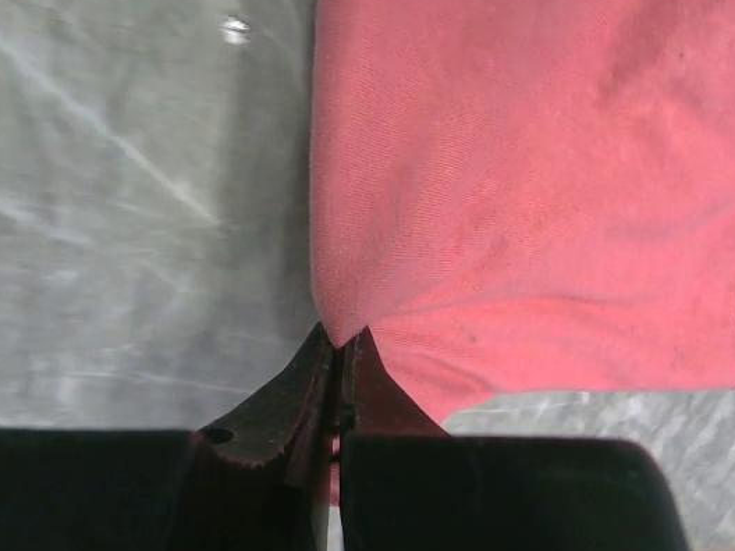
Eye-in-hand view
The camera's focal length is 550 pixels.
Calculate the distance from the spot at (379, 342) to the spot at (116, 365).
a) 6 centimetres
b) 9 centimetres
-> b
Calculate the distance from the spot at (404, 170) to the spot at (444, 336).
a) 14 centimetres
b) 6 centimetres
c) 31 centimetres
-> b
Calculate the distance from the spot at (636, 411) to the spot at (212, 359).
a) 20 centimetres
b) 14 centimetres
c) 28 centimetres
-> a
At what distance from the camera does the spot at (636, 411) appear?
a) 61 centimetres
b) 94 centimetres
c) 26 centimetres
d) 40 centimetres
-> c
